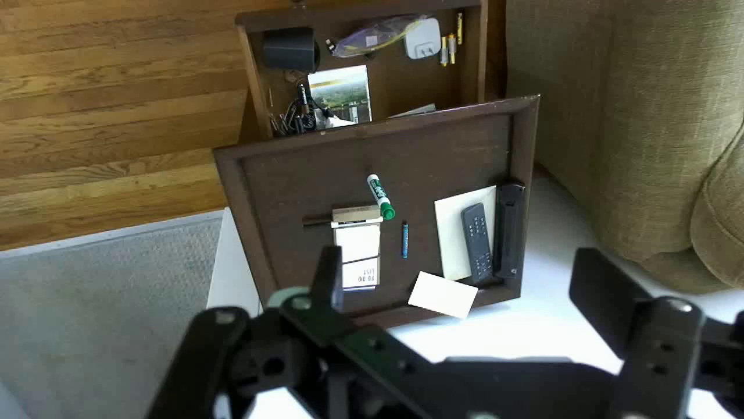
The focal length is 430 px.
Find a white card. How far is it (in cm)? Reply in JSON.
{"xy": [443, 295], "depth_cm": 85.3}
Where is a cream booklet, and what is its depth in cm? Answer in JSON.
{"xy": [450, 239], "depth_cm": 79.6}
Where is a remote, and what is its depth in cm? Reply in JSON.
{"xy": [476, 241], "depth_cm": 77.7}
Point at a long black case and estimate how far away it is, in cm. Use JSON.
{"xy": [510, 233], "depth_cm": 77.2}
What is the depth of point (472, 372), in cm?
9.1
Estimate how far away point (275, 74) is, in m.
0.698
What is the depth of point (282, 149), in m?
0.643
